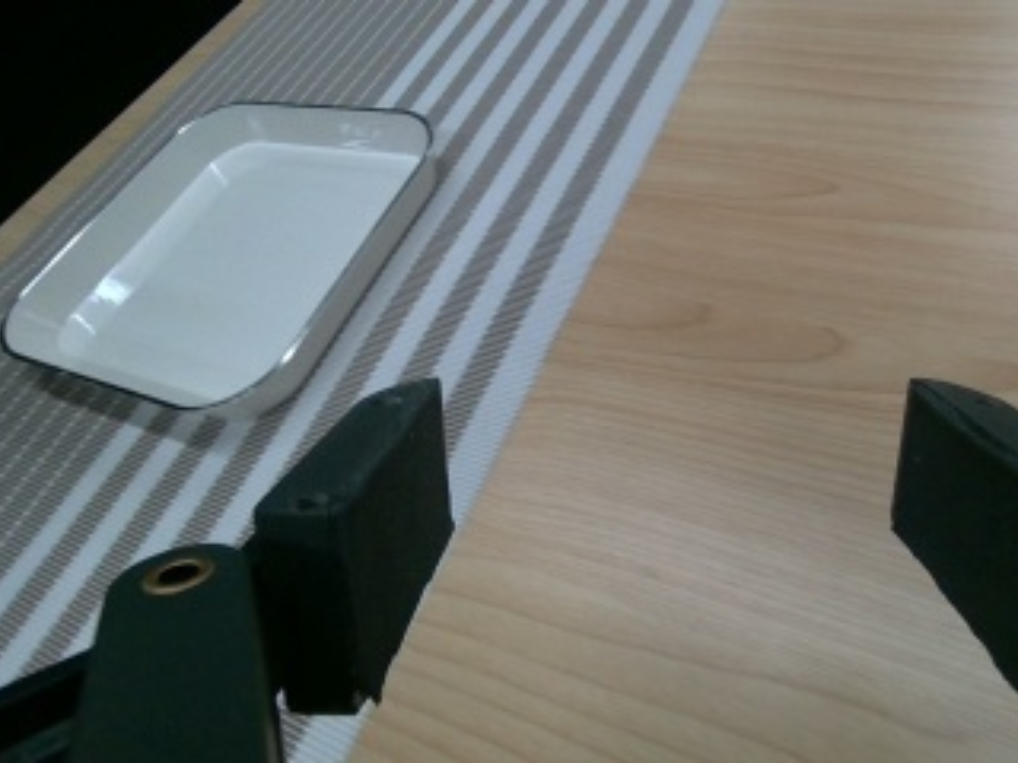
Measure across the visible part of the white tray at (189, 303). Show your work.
Physical span ~ 15.7 cm
Edge pixels: (112, 385), (384, 113)
Apparent span = sqrt((384 - 112)**2 + (385 - 113)**2) = 385 px
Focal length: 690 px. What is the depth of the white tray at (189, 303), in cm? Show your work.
Distance = focal length * physical span / apparent span = 690 * 15.7 / 385 = 28.1 cm
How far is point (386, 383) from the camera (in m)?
0.24
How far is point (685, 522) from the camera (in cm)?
18.5
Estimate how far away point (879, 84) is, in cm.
26.1
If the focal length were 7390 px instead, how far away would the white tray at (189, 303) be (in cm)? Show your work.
Distance = focal length * physical span / apparent span = 7390 * 15.7 / 385 = 301.4 cm
